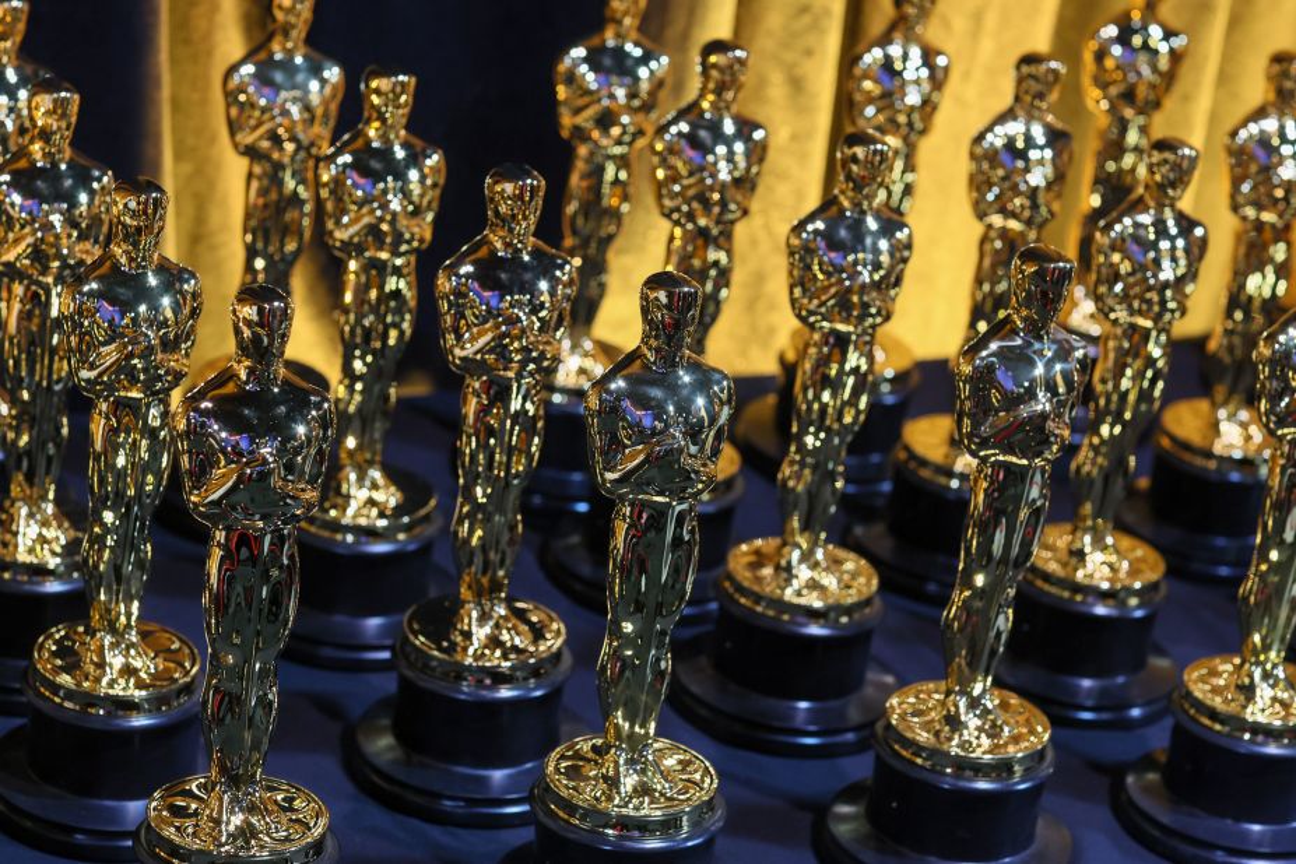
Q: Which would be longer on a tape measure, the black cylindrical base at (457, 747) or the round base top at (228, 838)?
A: The black cylindrical base is bigger.
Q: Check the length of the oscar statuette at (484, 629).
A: Probably 0.4 m.
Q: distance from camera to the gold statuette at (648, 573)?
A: The gold statuette at (648, 573) sits about 1.7 m away.
